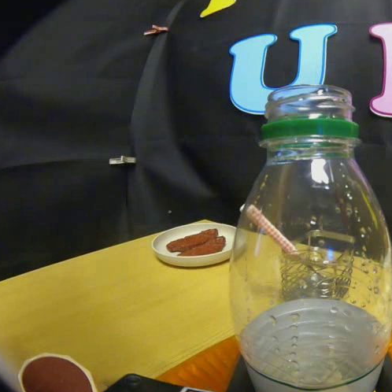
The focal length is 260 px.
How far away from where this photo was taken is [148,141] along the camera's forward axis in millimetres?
1053

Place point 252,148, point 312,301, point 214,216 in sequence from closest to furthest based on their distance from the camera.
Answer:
point 312,301
point 252,148
point 214,216

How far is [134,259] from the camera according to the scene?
0.57 m

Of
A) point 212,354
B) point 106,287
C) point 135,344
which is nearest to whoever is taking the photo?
point 212,354

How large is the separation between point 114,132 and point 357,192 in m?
1.11

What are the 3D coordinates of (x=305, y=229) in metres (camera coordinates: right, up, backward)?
(0.032, -0.011, -0.070)

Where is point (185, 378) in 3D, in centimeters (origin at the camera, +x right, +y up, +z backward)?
(-1.5, -8.4, -8.5)

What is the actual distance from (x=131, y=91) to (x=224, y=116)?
1.865 feet

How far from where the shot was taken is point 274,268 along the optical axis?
0.07m

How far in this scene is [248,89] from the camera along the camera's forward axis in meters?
0.67

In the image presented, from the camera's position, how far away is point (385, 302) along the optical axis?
0.06m

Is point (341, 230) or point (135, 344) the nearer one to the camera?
point (341, 230)

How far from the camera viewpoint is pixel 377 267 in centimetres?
6.3

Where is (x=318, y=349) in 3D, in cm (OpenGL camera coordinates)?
(3.5, -5.8, -6.3)

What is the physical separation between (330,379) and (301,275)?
49mm

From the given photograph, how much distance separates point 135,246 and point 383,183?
1.994 ft

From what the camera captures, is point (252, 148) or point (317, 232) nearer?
point (317, 232)

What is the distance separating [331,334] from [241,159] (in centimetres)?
68.4

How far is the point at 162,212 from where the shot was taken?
3.509 feet

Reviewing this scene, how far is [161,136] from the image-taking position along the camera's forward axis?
40.33 inches

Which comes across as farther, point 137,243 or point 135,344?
point 137,243

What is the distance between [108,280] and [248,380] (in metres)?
0.45

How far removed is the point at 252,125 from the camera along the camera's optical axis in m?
0.67
